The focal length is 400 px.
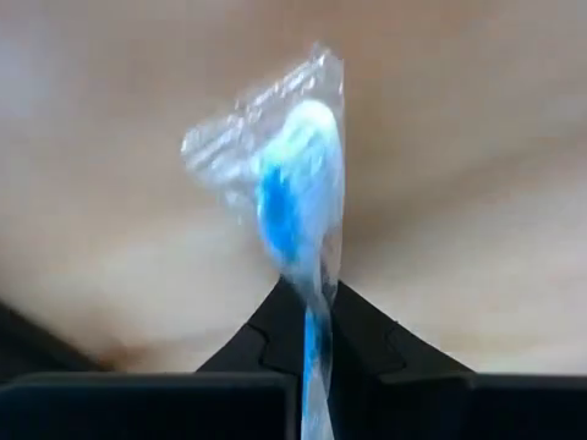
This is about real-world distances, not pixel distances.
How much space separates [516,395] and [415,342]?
31 millimetres

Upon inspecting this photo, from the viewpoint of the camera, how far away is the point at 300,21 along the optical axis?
0.066 metres

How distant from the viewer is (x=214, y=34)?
6.7 cm

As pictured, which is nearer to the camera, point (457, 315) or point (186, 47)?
point (186, 47)

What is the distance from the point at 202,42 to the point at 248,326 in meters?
0.051

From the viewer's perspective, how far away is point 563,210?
0.091 m

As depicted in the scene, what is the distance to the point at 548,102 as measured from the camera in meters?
0.075

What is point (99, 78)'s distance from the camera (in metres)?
0.071

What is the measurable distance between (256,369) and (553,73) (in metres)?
0.070

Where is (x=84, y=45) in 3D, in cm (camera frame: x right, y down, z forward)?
(-3.7, -3.1, 6.7)

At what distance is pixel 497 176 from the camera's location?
8.5 centimetres

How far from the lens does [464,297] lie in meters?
0.111

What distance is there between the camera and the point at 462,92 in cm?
7.3

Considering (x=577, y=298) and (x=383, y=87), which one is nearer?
(x=383, y=87)

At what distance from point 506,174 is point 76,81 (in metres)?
0.087

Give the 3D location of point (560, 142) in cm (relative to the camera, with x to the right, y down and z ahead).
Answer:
(5.2, -1.5, 8.0)
